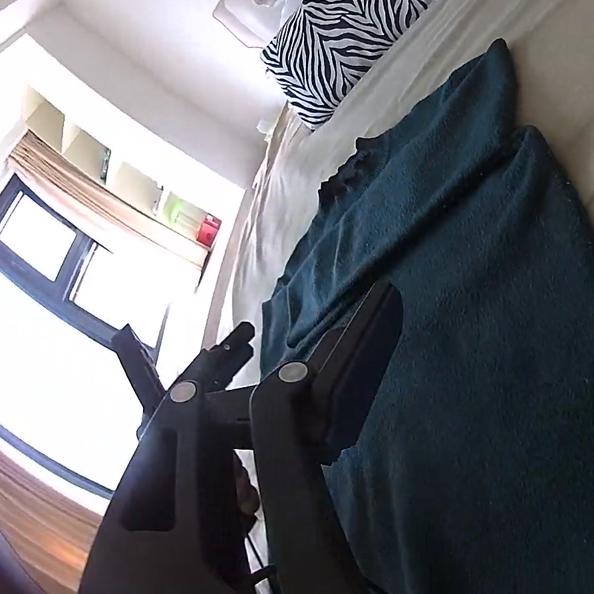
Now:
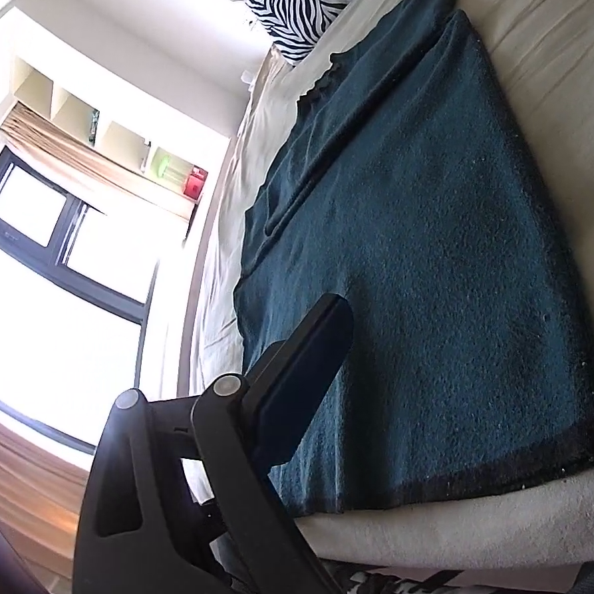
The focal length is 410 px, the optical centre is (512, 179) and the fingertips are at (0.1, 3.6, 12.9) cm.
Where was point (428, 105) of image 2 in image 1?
[502, 264]
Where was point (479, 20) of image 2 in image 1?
[562, 146]
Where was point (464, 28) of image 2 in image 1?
[545, 160]
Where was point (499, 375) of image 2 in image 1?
out of view
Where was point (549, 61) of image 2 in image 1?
out of view
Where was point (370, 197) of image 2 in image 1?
[429, 366]
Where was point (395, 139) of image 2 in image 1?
[457, 297]
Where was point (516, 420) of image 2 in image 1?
out of view
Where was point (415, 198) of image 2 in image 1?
[496, 395]
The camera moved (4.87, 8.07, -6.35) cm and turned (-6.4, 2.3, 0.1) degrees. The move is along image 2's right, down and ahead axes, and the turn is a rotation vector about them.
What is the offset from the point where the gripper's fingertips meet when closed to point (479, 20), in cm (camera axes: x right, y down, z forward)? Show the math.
Match in image 1: (562, 146)
Lens distortion: too large to triangulate
Depth: about 32.4 cm
Right of the camera: about -2.8 cm
Down from the camera: about -13.3 cm
Offset = (right, down, depth) - fingertips = (-2.8, -13.3, 32.4) - (0.1, 3.6, 12.9) = (-2.9, -16.9, 19.5) cm
Between the fingers? no
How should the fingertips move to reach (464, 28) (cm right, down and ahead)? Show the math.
Match in image 1: (545, 160)
Lens distortion: too large to triangulate
Depth: about 31.2 cm
Right of the camera: about -3.9 cm
Down from the camera: about -12.1 cm
Offset = (right, down, depth) - fingertips = (-3.9, -12.1, 31.2) - (0.1, 3.6, 12.9) = (-4.0, -15.7, 18.3) cm
Between the fingers? no
